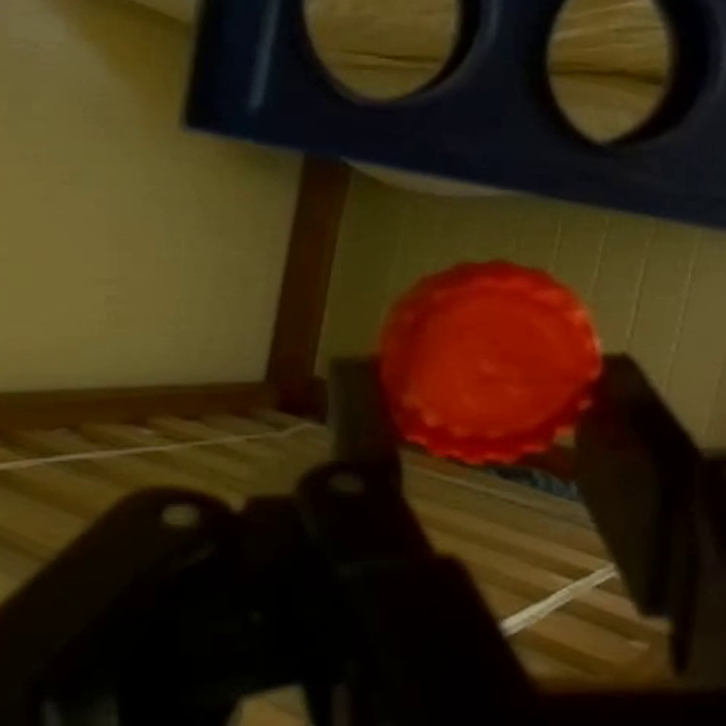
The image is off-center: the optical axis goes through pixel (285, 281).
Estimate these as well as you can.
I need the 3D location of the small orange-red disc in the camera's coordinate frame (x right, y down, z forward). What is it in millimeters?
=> 28, 11, 157
